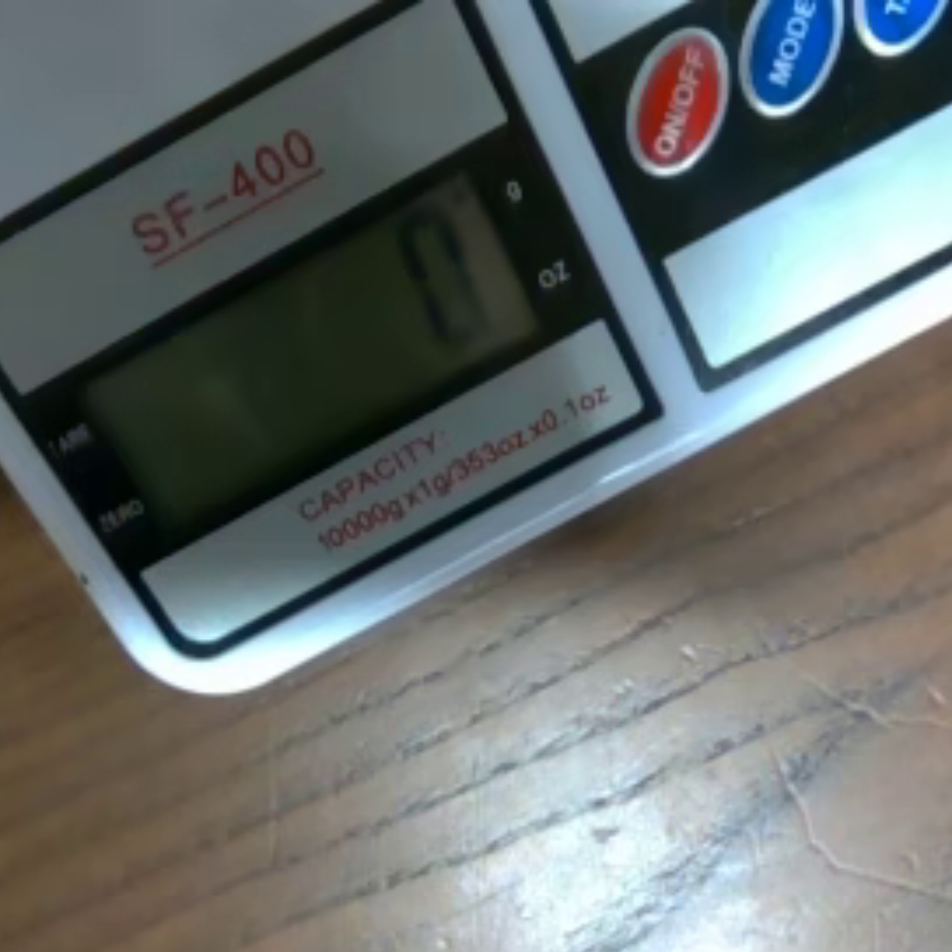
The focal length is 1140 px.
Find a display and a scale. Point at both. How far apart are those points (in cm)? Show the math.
Display: at (246, 400), depth: about 13.6 cm
Scale: at (355, 267), depth: about 13.2 cm
Gap in the image plane: about 2.0 cm
Depth gap = 13.6 - 13.2 = 0.4 cm
Straight-line distance = sqrt(gap in the image plane^2 + depth gap^2) = sqrt(2.0^2 + 0.4^2) = 2.0 cm
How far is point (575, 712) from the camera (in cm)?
16.6
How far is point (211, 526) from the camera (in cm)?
14.0
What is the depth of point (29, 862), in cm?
16.8
